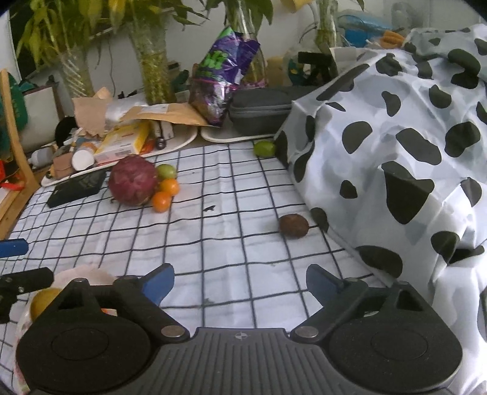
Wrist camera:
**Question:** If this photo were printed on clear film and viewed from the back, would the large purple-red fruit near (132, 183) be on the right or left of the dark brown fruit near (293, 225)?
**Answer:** Right.

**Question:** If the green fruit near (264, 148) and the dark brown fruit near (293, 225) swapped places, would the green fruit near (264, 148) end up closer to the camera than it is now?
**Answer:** Yes.

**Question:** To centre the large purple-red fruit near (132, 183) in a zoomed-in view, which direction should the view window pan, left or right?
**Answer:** Left.

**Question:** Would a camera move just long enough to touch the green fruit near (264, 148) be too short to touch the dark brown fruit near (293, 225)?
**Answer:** No.

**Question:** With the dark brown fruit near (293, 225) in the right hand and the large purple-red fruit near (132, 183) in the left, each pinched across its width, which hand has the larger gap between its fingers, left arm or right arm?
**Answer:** Left arm.

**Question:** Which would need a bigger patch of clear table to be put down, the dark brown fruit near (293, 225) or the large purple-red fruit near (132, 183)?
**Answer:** The large purple-red fruit.

